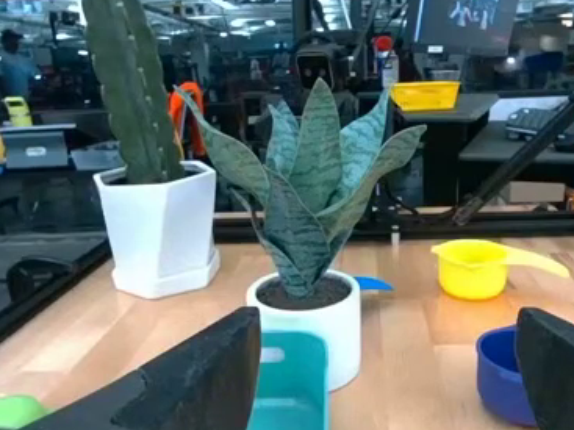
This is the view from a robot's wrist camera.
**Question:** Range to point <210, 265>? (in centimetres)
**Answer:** That's 65.3 cm.

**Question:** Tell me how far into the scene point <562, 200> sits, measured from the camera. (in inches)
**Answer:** 39.0 in, roughly.

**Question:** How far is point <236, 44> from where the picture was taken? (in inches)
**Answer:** Roughly 143.8 in from the viewpoint.

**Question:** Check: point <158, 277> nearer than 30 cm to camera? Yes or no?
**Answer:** No

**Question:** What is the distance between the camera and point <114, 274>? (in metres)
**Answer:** Depth: 0.647 m.

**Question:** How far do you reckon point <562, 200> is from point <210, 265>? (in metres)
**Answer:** It's about 0.749 m.

